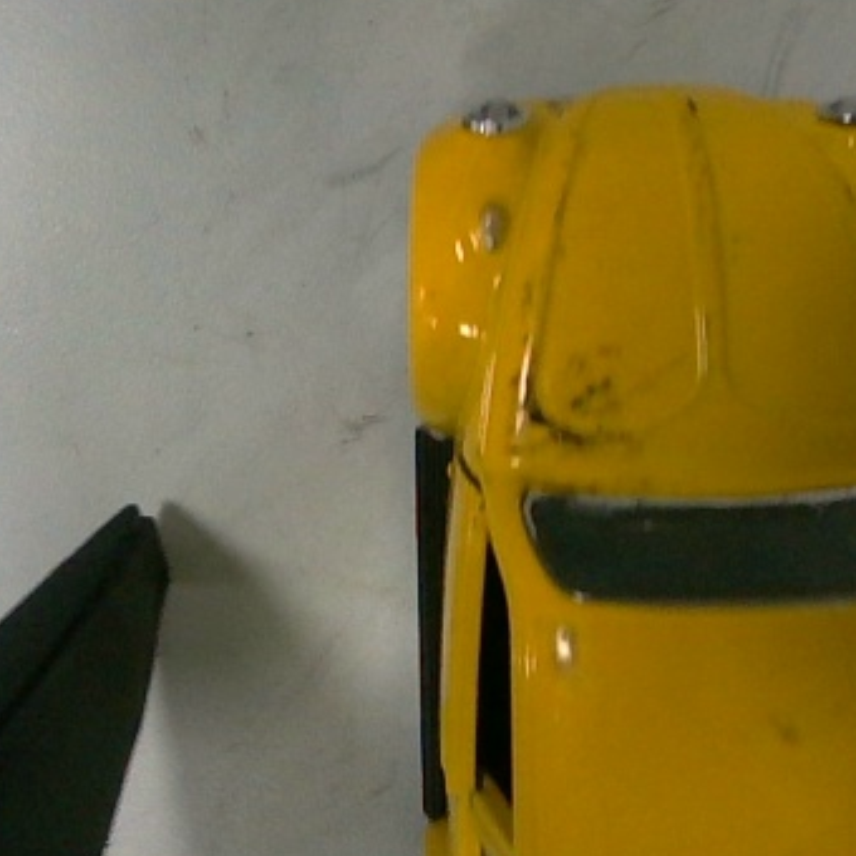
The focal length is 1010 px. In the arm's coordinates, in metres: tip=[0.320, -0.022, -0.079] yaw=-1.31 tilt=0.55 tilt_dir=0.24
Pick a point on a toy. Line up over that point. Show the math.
Toy: at (681, 436)
Where the gripper would land: (484, 521)
Offset right in the image: about 0.011 m
Offset up in the image: about 0.011 m
Image right, in the arm's axes = (cos(yaw), sin(yaw)) = (cos(-1.31), sin(-1.31)) = (0.258, -0.966)
Image up, in the arm's axes = (-sin(yaw), cos(yaw)) = (0.966, 0.258)
Move = offset right * image right + offset up * image up = 0.011 * (0.258, -0.966) + 0.011 * (0.966, 0.258) = (0.013, -0.008) m
Goal = tip + move = (0.320, -0.022) + (0.013, -0.008) = (0.333, -0.030) m
Distance to move = sqrt(0.013^2 + (-0.008)^2) = 0.015 m
Already lined up (within 0.02 m)? 0.015 < 0.02, so yes
